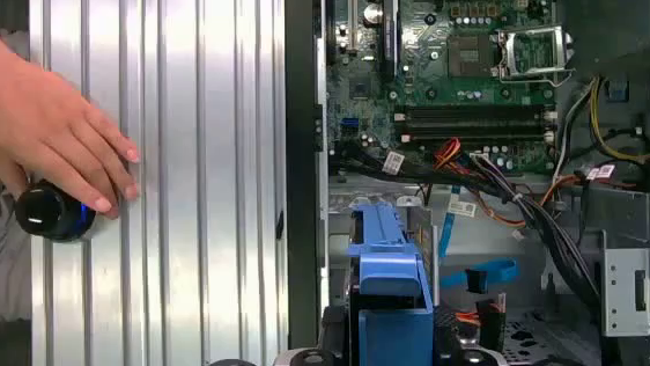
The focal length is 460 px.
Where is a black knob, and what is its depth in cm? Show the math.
Pixel: (45, 214)
Edges: (20, 196), (83, 236)
Size in the image = sqrt((83 - 20)^2 + (236 - 196)^2) = 75 px
Actual size: about 6.5 cm
Depth = focal length * actual size / size in the image = 460 * 6.5 / 75 = 39.9 cm
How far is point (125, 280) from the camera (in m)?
0.470
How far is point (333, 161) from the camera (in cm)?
42.3
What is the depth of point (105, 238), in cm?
47.0
